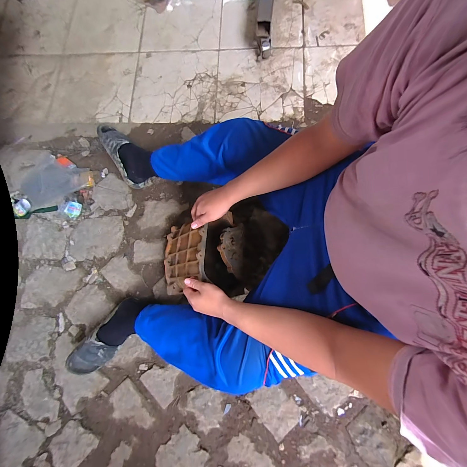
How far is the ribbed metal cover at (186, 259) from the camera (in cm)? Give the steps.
Edges: (175, 226), (176, 295)
Physical span ~ 22.4 cm
Span in pixels = sqrt((176 - 175)**2 + (295 - 226)**2) = 69 px
Focal length ~ 220 px
Depth = focal length * physical span / span in pixels = 220 * 22.4 / 69 = 71.4 cm
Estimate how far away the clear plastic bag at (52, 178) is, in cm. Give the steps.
Edges: (23, 195), (87, 168)
Physical span ~ 30.7 cm
Span in pixels = sqrt((87 - 23)**2 + (195 - 168)**2) = 69 px
Depth = focal length * physical span / span in pixels = 220 * 30.7 / 69 = 97.9 cm
